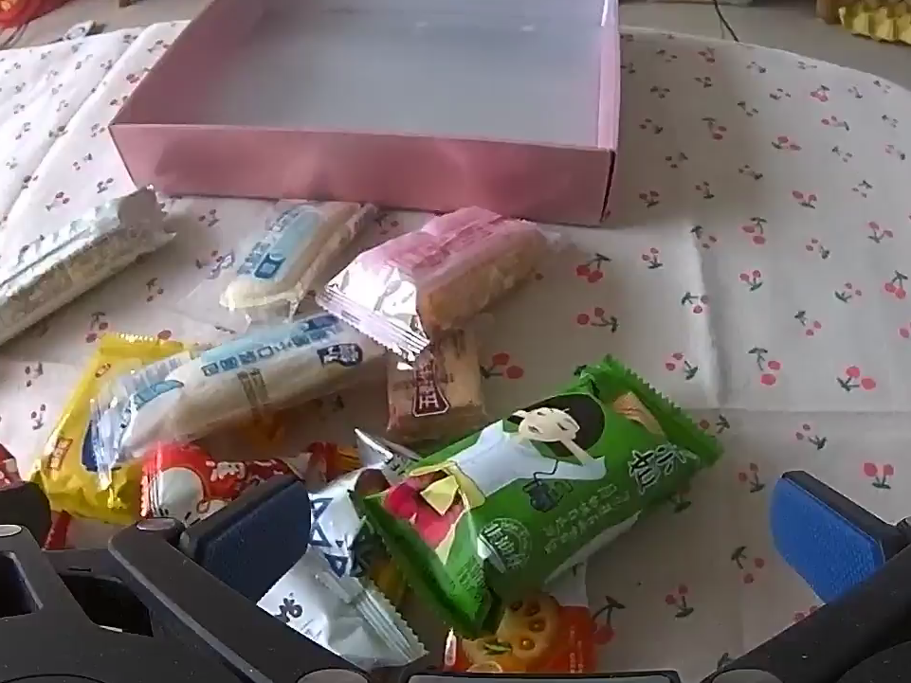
If the image were flipped vertically, which would be further left, the white packet near column 300, row 248 or the long silver packet near column 21, row 291? Return JSON.
=> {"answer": "the long silver packet"}
So that the arms' paths don't cross, which object should the right-hand arm in the image handle, the white packet near column 300, row 248 or the long silver packet near column 21, row 291? Return JSON.
=> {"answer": "the white packet"}
